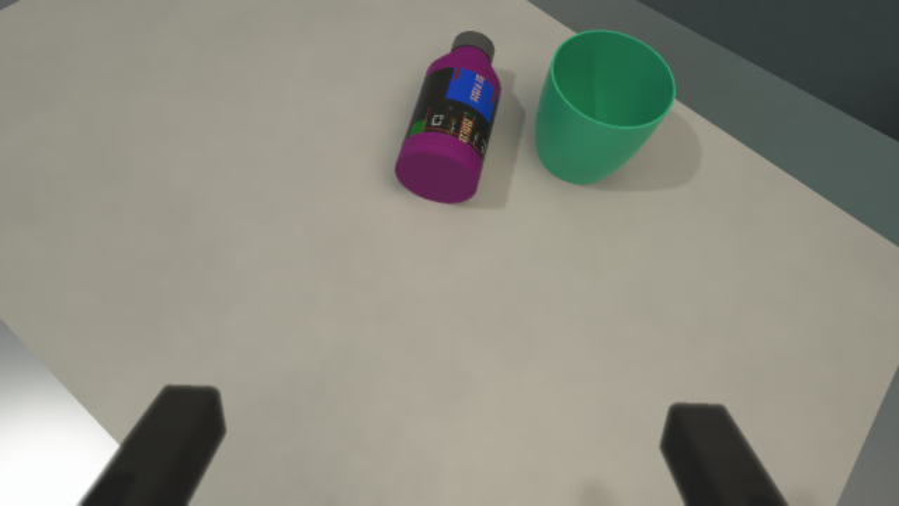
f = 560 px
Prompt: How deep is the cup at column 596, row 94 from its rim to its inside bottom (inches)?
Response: 2.7

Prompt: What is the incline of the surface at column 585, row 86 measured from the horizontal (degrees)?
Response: 81

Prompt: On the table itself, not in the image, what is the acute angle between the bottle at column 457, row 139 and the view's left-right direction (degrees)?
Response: 77

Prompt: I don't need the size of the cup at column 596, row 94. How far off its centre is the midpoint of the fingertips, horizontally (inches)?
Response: 9.7

